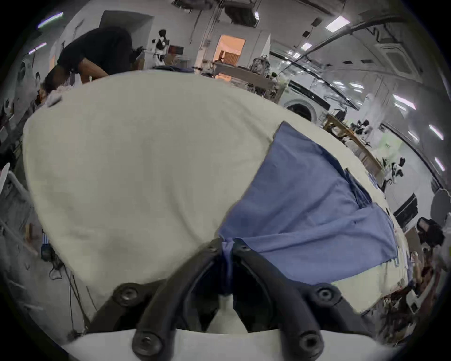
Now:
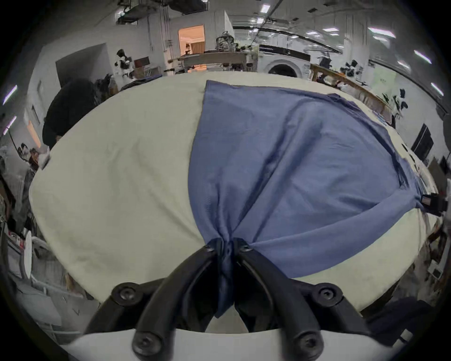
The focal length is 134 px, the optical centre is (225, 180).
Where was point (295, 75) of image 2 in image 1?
[310, 118]
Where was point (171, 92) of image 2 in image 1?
[206, 95]
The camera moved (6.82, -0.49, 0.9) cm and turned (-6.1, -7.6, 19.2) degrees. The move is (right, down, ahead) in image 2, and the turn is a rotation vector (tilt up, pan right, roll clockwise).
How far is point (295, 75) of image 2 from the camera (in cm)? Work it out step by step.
In image 1: (310, 118)
Lens distortion: too large to triangulate
Depth ≈ 105.7 cm
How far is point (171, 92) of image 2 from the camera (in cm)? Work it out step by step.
In image 1: (206, 95)
Lens distortion: too large to triangulate
Depth ≈ 35.6 cm
